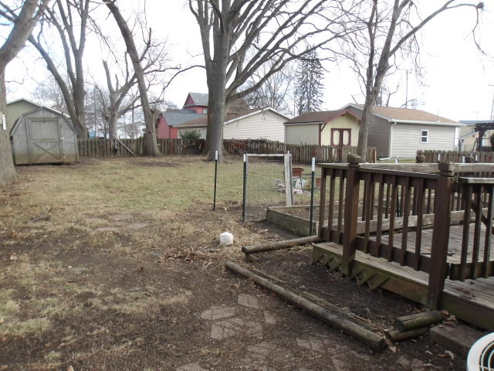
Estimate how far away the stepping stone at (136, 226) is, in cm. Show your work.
Endpoints: (127, 226), (147, 226)
True size ~ 32.0 cm
Apparent size = 147 - 127 = 20 px
Focal length ~ 380 px
Depth = focal length * true size / apparent size = 380 * 32.0 / 20 = 608.0 cm
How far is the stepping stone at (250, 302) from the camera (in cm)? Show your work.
Endpoints: (237, 299), (259, 304)
True size ~ 20.6 cm
Apparent size = sqrt((259 - 237)**2 + (304 - 299)**2) = 23 px
Depth = focal length * true size / apparent size = 380 * 20.6 / 23 = 340.3 cm
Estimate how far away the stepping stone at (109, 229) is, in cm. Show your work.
Endpoints: (96, 229), (119, 230)
True size ~ 35.8 cm
Apparent size = sqrt((119 - 96)**2 + (230 - 229)**2) = 23 px
Depth = focal length * true size / apparent size = 380 * 35.8 / 23 = 591.5 cm
